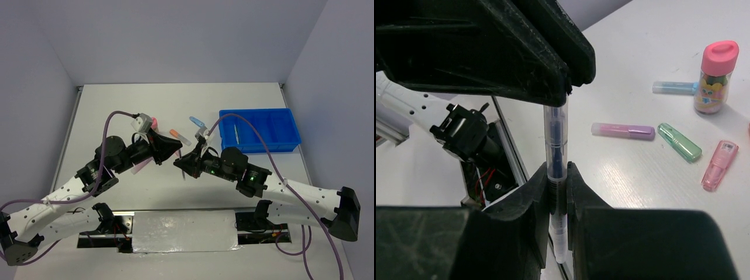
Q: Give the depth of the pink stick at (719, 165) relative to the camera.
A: 33.8 cm
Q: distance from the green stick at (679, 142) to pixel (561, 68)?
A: 36.2 cm
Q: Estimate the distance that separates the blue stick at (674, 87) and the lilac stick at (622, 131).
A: 13.4 cm
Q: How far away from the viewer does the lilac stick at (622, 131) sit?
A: 42.5 cm
